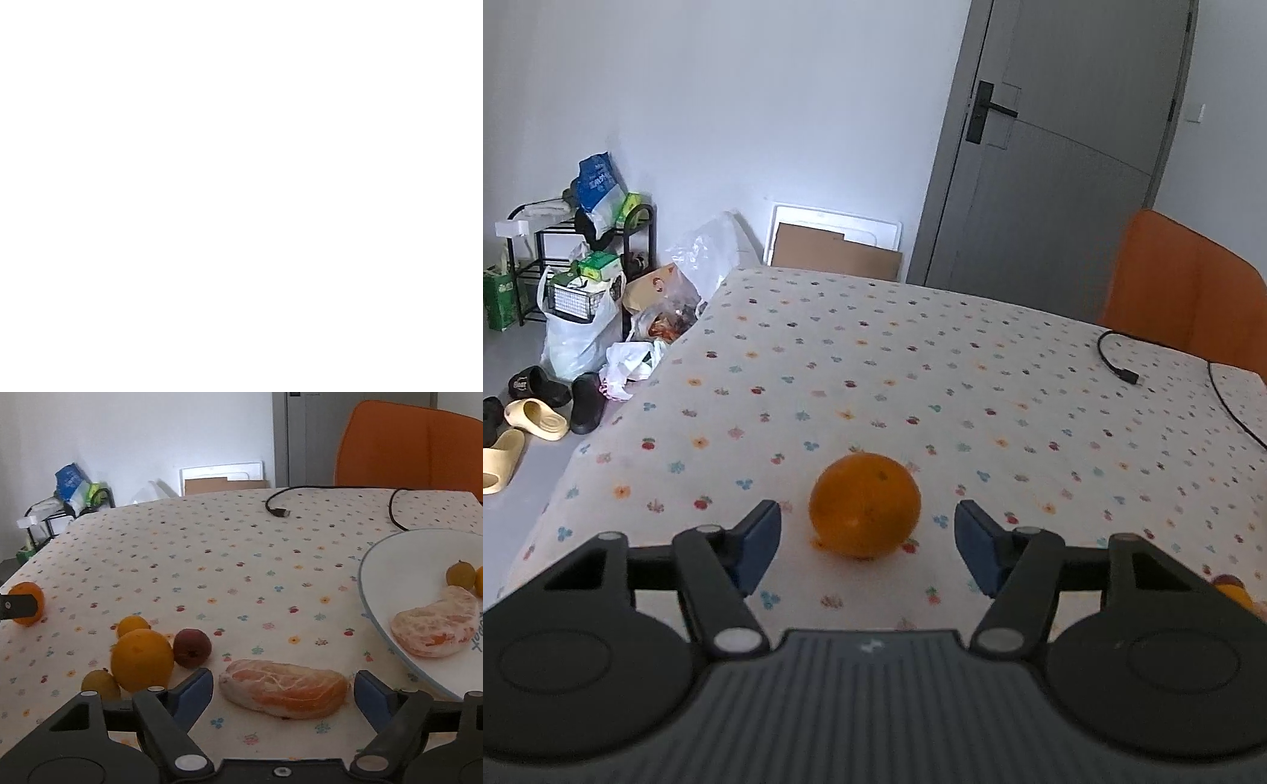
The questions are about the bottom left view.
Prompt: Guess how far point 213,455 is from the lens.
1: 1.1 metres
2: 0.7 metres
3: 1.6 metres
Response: 3

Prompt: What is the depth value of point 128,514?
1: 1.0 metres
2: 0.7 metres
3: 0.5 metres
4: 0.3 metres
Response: 3

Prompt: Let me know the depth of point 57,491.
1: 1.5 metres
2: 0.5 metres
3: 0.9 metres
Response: 1

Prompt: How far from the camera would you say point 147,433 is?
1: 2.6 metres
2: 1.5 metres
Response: 2

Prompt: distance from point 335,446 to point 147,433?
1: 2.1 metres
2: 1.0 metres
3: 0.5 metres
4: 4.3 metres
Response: 2

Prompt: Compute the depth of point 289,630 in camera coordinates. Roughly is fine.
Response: 0.2 metres

